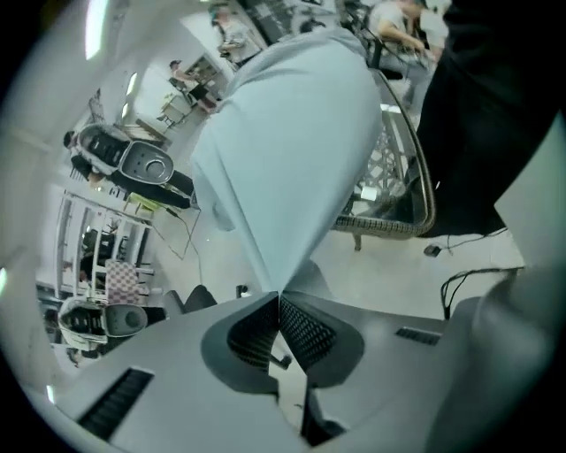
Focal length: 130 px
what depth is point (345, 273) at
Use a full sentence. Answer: Point (345, 273) sits 0.73 m from the camera.
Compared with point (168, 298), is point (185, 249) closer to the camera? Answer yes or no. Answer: No.
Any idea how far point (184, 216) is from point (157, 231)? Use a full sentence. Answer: The estimated distance from point (157, 231) to point (184, 216) is 0.97 m.
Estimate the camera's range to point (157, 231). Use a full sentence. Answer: The camera sees point (157, 231) at a depth of 1.91 m.
